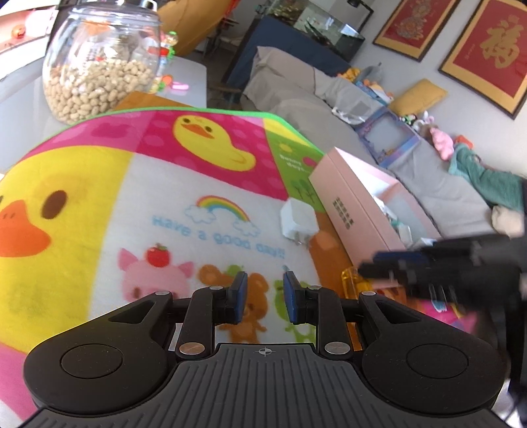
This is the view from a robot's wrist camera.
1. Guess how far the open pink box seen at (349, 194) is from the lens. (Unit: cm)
30.4 cm.
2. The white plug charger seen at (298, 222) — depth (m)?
0.249 m.
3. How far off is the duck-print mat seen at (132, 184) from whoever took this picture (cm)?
19.4 cm.
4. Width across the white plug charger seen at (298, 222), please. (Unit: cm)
4.8 cm.
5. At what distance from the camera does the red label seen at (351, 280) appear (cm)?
24.3 cm.
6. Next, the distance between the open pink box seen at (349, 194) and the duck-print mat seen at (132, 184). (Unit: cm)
25.2 cm.
